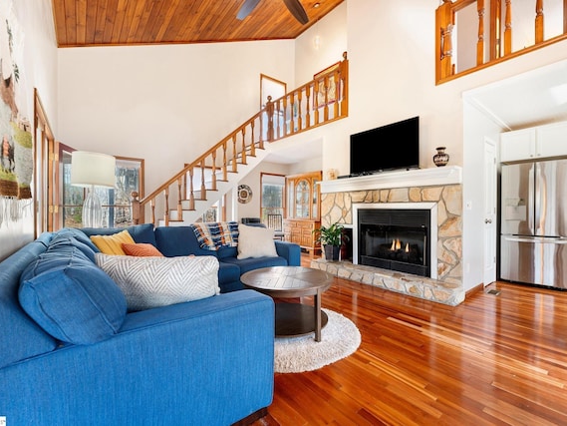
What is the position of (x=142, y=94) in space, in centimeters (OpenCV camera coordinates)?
(-251, -213, 524)

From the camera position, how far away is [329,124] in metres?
4.82

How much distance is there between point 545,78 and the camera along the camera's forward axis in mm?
2633

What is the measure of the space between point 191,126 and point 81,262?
5162 millimetres

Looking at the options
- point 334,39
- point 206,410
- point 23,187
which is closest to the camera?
point 206,410

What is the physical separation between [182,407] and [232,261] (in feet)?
7.06

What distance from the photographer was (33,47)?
236 cm

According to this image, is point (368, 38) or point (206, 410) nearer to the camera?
point (206, 410)

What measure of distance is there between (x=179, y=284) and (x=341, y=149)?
151 inches

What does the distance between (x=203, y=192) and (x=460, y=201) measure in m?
3.86

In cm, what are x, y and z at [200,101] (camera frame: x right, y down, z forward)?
(-167, -227, 588)

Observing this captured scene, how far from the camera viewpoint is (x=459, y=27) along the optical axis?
395cm

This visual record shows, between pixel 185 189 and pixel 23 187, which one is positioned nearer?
pixel 23 187

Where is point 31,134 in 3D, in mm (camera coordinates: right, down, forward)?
(-1657, -520, 1960)

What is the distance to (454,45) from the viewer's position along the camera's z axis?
357 centimetres

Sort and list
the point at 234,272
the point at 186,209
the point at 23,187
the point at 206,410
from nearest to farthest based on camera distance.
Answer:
the point at 206,410, the point at 23,187, the point at 234,272, the point at 186,209

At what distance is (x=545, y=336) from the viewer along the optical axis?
2.20 metres

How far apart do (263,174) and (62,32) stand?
14.0ft

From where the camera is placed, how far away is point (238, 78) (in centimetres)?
638

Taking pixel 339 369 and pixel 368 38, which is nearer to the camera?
pixel 339 369

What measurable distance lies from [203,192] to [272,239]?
6.67 feet

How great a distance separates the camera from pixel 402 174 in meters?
3.56

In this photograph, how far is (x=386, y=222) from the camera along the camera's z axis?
385cm
